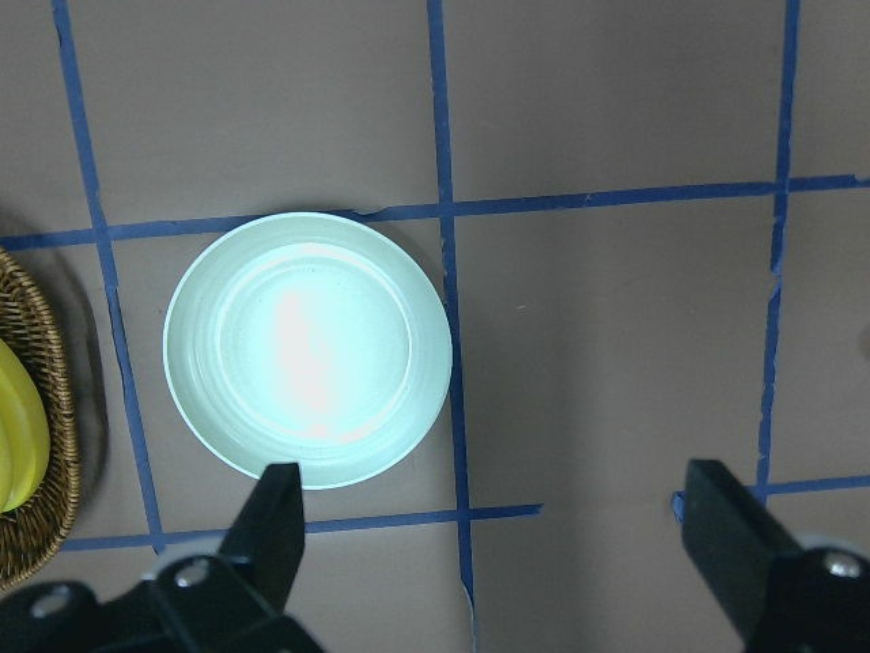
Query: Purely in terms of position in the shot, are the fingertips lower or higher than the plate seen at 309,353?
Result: lower
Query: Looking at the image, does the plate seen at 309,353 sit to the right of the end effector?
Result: no
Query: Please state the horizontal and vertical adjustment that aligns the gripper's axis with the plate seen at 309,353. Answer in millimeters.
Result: left: 116 millimeters, then down: 43 millimeters
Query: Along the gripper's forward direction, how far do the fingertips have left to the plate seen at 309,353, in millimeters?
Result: 292 millimeters
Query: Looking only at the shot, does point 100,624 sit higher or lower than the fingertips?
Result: lower
